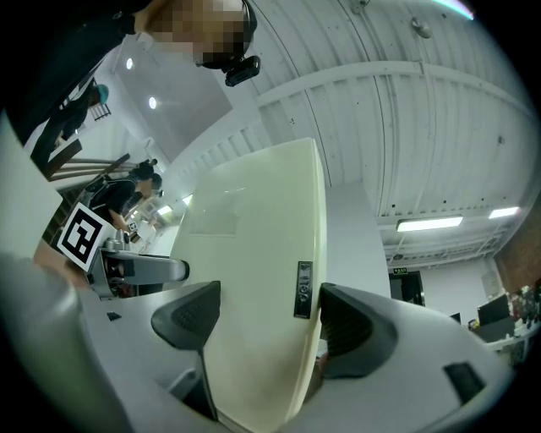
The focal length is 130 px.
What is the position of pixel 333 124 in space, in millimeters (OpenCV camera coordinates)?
(714, -1046, 1208)

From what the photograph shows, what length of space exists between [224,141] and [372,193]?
236.6 centimetres

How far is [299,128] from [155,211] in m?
5.015

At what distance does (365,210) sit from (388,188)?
0.861 m

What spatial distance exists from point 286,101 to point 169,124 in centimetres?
188.0

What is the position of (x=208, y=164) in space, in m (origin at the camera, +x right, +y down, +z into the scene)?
(-1.146, -0.926, 2.095)

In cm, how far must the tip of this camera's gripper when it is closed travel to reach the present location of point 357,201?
158.2

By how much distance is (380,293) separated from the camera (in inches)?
24.73

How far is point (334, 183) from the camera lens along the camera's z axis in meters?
1.721

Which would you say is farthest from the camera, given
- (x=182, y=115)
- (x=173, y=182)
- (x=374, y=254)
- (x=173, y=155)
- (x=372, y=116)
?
(x=173, y=182)

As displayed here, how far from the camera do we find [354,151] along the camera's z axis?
134.3cm

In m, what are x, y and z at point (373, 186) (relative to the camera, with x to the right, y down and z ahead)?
(1.485, -0.424, 1.558)

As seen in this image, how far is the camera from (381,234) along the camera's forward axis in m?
1.949

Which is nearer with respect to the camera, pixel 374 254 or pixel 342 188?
pixel 374 254

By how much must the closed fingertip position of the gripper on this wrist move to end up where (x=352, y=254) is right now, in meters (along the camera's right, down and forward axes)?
(0.682, 0.271, 0.838)

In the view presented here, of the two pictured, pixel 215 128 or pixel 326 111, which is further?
pixel 215 128

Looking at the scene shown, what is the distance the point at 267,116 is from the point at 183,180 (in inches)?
91.84

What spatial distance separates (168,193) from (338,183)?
13.391 ft

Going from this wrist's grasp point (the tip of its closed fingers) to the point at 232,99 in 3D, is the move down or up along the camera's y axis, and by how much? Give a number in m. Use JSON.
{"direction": "up", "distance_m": 1.256}

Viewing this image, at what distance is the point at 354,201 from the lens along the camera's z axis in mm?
1333

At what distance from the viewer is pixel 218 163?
2.032 metres

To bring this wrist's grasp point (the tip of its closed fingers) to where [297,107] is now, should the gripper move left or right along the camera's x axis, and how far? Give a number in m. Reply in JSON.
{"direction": "right", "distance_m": 0.296}

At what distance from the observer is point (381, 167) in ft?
4.407

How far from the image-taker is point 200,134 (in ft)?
5.015

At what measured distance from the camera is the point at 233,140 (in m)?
1.671

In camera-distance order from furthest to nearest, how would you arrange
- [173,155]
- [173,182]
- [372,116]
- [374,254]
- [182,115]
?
[173,182] → [173,155] → [182,115] → [372,116] → [374,254]
